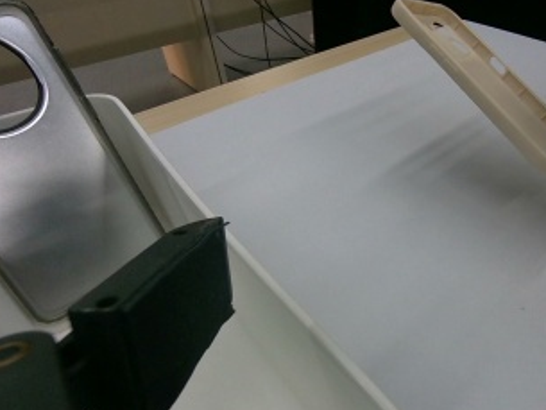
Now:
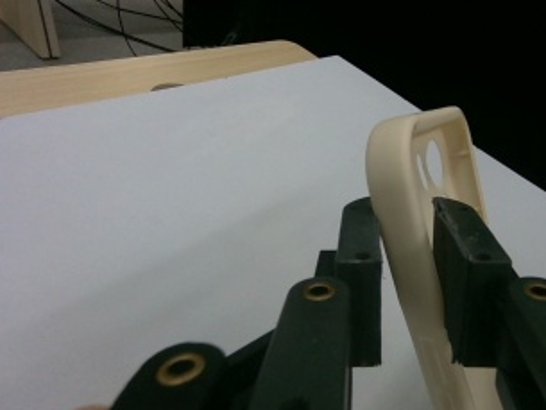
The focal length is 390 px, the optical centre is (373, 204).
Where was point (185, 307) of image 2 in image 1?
[407, 171]
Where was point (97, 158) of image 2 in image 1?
[323, 104]
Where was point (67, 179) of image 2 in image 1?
[311, 116]
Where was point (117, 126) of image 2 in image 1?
[327, 86]
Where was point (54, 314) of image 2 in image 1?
[334, 176]
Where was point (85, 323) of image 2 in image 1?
[352, 179]
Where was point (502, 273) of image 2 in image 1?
on the gripper
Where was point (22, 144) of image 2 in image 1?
[280, 102]
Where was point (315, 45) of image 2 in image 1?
hidden
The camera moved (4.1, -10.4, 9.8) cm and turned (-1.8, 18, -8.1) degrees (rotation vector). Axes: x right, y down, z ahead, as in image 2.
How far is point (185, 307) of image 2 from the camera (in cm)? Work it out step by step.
Match in image 1: (407, 171)
Lens distortion: small
With the camera's turn undone = (407, 171) rotated by (1.8, -18, 8.1) degrees = (289, 154)
Disparity in y = 154 - 307 = -153 px
Pixels from centre = 154 - 204 = -50 px
Depth = (focal length * move down - pixels from centre * move ahead) / disparity = (390 * (-10.4) - (-50) * 9.8) / (-153) = (-4056 - (-490)) / (-153) = -3566 / (-153) = 23.3 cm
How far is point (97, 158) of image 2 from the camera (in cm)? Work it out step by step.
Match in image 1: (323, 104)
Lens distortion: small
With the camera's turn undone = (323, 104) rotated by (1.8, -18, 8.1) degrees = (206, 65)
Disparity in x = 206 - 97 = 109 px
Pixels from centre = 206 - 373 = -167 px
Depth = (focal length * move right - pixels from centre * move ahead) / disparity = (390 * 4.1 - (-167) * 9.8) / 109 = (1599 - (-1636.6)) / 109 = 3235.6 / 109 = 29.7 cm
